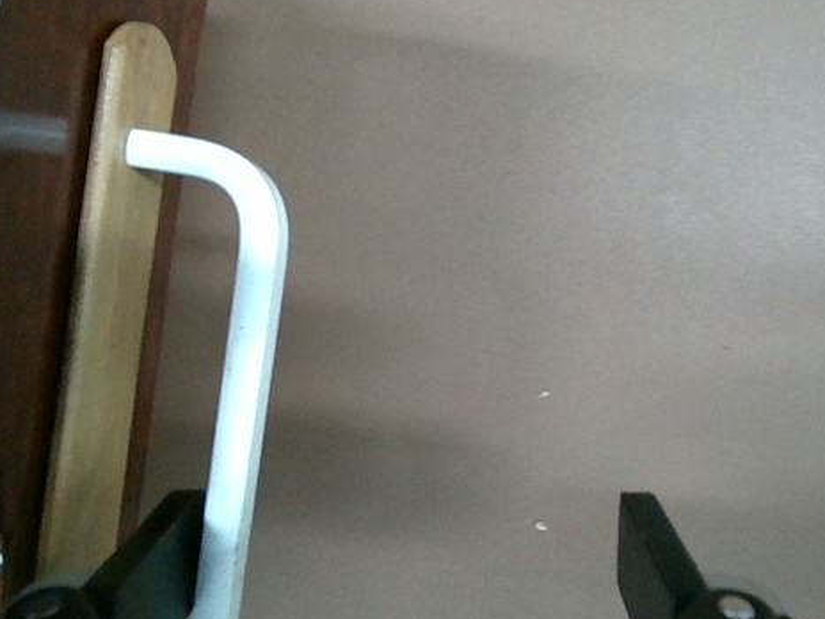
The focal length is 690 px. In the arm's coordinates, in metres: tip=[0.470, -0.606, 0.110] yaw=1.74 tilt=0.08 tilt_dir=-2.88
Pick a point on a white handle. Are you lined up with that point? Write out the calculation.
White handle: pixel (155, 152)
Going straight down, the gripper lands at: (436, 415)
Gap right in the picture ≈ -0.047 m
Gap up in the picture ≈ 0.085 m
Picture right, in the arm's axes = (cos(yaw), sin(yaw)) = (cos(1.74), sin(1.74)) = (-0.168, 0.986)
Picture up, in the arm's axes = (-sin(yaw), cos(yaw)) = (-0.986, -0.168)
Move = gap right × picture right + gap up × picture up = -0.047 × (-0.168, 0.986) + 0.085 × (-0.986, -0.168) = (-0.076, -0.061) m
Target = tip + move = (0.470, -0.606) + (-0.076, -0.061) = (0.394, -0.667) m
Distance to move = √((-0.076)² + (-0.061)²) = 0.097 m
Lined up (within 0.02 m)? 0.097 ≥ 0.02, so no
